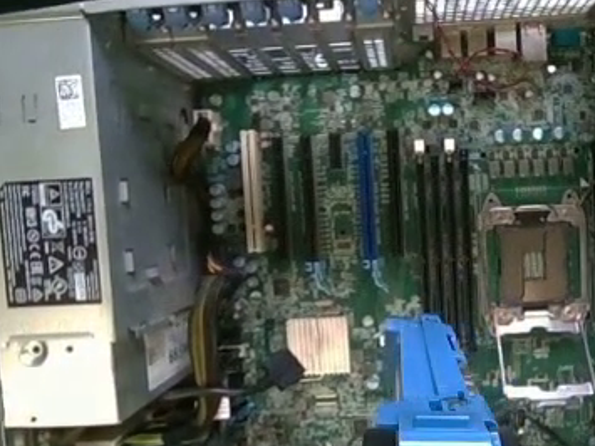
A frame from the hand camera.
### How much distance separates the camera from the point at [243, 364]?
49.6cm.

### How much distance separates the camera from the point at [34, 134]?
35.8cm.

### How much distance separates the camera from the point at [10, 425]?
36.5cm.

### How much distance separates the camera from the point at [309, 393]?
49.0cm.

